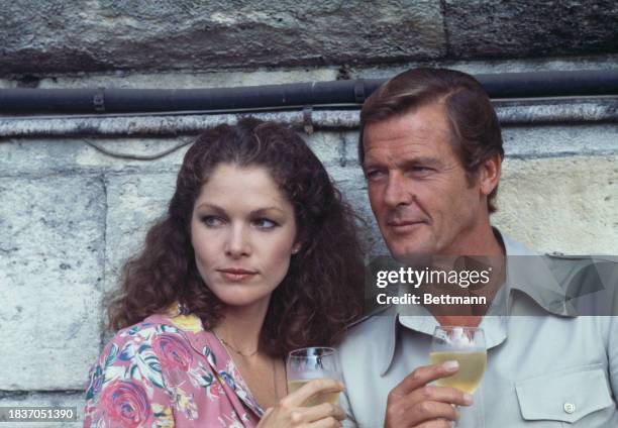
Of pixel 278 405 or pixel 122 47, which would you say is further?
pixel 122 47

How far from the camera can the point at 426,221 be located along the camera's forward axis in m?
2.57

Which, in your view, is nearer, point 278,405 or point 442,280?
point 278,405

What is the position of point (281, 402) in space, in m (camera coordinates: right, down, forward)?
(-0.06, 0.40, 2.10)

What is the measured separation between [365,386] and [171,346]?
0.57 metres

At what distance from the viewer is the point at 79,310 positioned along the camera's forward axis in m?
2.85

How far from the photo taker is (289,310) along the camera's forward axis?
271 cm

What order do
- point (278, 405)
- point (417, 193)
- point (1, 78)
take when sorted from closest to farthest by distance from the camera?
point (278, 405), point (417, 193), point (1, 78)

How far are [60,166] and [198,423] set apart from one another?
3.42ft

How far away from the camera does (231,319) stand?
2.58 metres

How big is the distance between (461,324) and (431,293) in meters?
0.12

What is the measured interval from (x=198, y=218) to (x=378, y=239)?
29.5 inches

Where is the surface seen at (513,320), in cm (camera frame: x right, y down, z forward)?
(54, 28, 256)

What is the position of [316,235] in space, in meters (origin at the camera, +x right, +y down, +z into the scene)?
(0.02, 0.06, 2.76)

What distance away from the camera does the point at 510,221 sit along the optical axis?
2.87 meters

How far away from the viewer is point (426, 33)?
2.93m

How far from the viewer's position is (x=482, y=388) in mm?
2471

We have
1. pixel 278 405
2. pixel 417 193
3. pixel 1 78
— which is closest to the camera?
pixel 278 405

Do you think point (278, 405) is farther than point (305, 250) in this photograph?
No

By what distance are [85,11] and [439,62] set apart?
3.54 ft

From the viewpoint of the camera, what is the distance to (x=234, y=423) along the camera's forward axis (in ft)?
7.65

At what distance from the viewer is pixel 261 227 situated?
246cm

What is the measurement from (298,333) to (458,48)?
998mm
